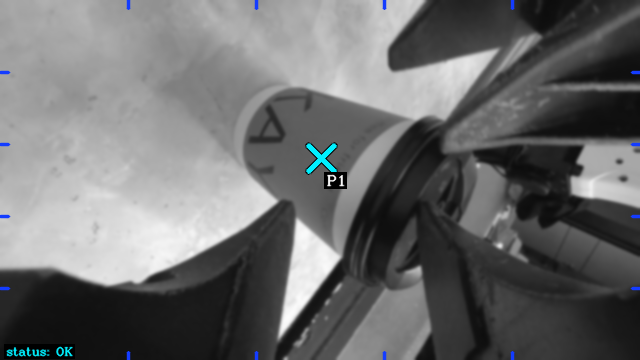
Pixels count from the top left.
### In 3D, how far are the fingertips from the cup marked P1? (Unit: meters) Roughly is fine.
0.03 m

